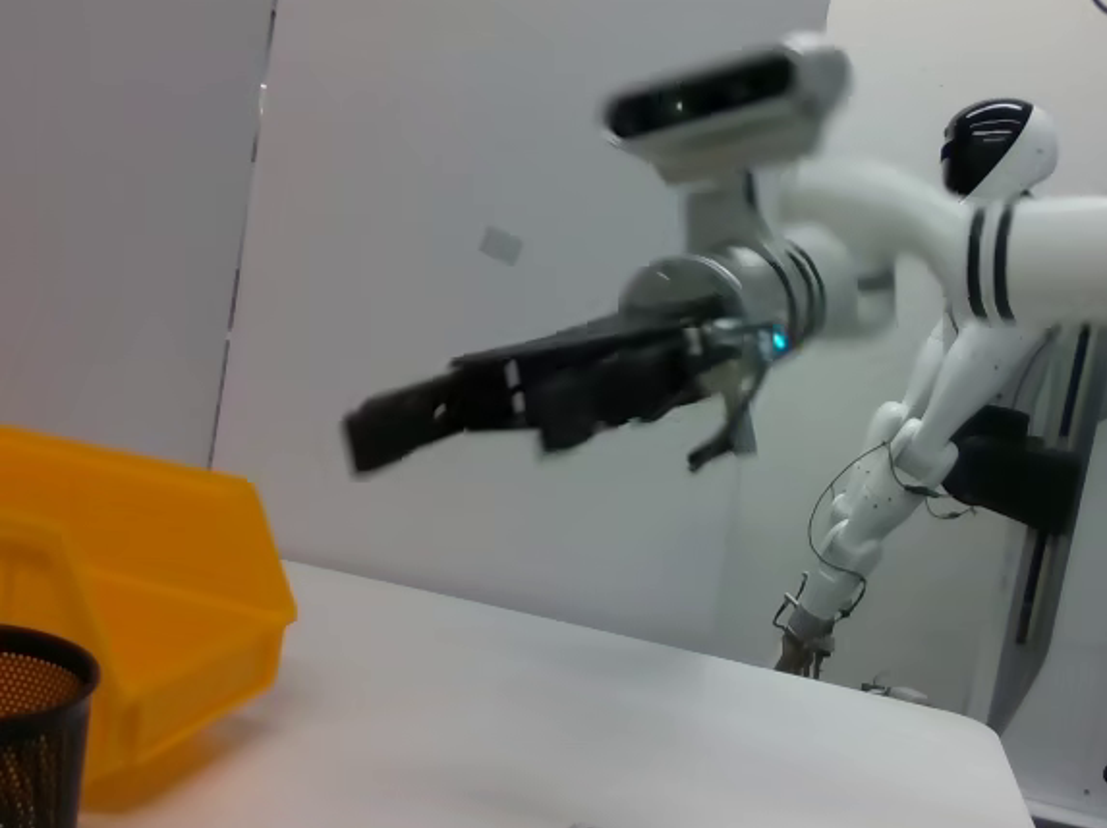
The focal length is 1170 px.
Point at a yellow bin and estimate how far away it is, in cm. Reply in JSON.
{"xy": [118, 583], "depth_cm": 58.6}
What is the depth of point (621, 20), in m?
0.845
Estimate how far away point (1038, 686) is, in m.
2.117
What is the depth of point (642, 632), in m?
0.871
